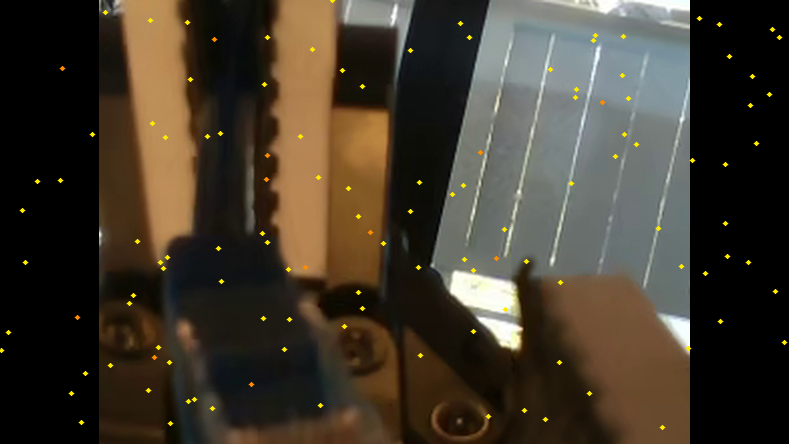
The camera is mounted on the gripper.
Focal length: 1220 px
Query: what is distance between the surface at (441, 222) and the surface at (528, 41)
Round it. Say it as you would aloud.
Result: forty centimetres
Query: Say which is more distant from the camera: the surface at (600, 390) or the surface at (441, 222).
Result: the surface at (441, 222)
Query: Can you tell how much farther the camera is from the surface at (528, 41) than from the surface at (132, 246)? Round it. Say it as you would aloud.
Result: two hundred thirty-four centimetres
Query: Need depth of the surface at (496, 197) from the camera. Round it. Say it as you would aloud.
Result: two hundred forty-nine centimetres
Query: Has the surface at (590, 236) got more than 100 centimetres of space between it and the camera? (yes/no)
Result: yes
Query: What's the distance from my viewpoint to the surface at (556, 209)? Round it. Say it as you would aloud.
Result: two hundred forty-eight centimetres
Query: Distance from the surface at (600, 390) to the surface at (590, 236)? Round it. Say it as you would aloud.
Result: two hundred forty centimetres
